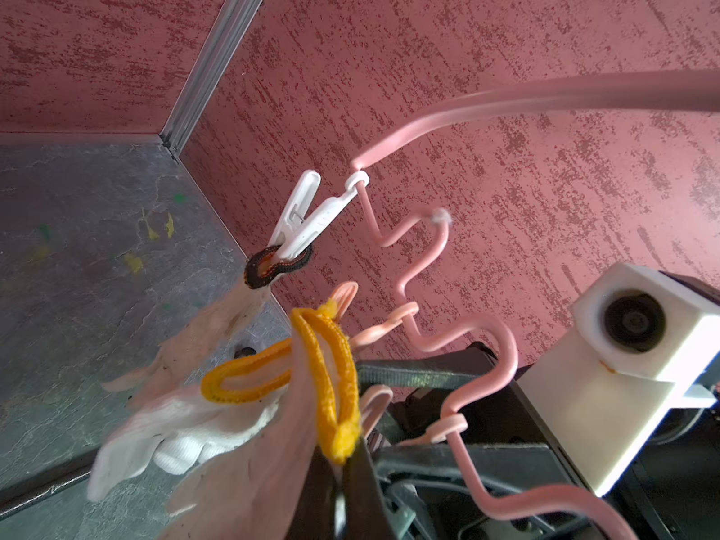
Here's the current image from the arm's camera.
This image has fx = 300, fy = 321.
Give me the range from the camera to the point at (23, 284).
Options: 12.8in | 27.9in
12.8in
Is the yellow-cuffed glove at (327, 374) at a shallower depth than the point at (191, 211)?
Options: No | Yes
Yes
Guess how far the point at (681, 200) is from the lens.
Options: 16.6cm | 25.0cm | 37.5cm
37.5cm
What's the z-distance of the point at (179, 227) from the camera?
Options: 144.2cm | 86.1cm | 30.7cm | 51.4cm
51.4cm
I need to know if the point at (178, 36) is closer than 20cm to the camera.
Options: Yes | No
No
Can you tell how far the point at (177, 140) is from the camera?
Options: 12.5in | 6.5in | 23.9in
23.9in
